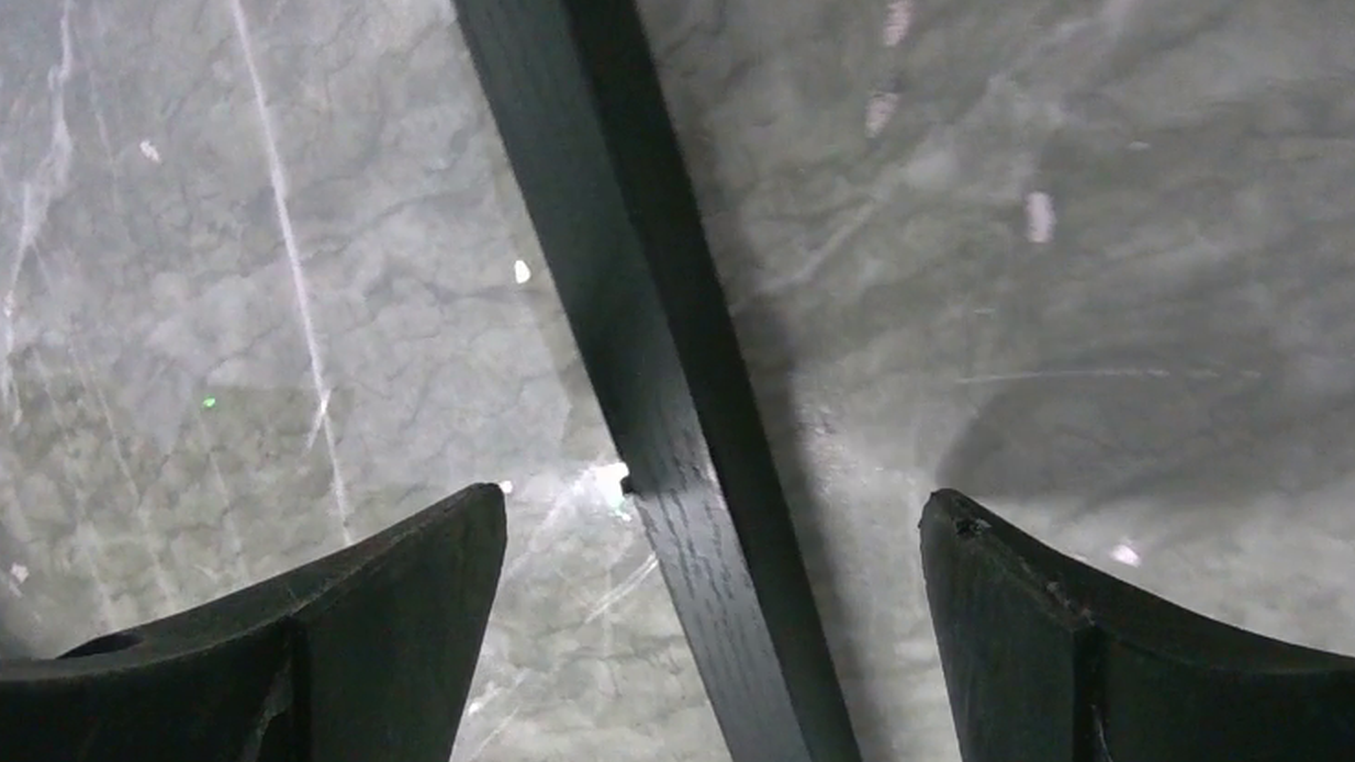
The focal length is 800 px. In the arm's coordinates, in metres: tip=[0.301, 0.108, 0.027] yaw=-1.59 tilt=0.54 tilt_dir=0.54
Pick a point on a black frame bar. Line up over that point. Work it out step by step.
Black frame bar: at (548, 17)
Where the gripper would land: (712, 503)
Gap right in the image ≈ -0.023 m
Gap up in the image ≈ 0.083 m
Image right, in the arm's axes = (cos(yaw), sin(yaw)) = (cos(-1.59), sin(-1.59)) = (-0.019, -1.000)
Image up, in the arm's axes = (-sin(yaw), cos(yaw)) = (1.000, -0.019)
Move = gap right × image right + gap up × image up = -0.023 × (-0.019, -1.000) + 0.083 × (1.000, -0.019) = (0.083, 0.021) m
New position = tip + move = (0.301, 0.108) + (0.083, 0.021) = (0.384, 0.129) m
Distance to move = √(0.083² + 0.021²) = 0.086 m
Lined up to begin with (within 0.02 m)? 0.086 ≥ 0.02, so no
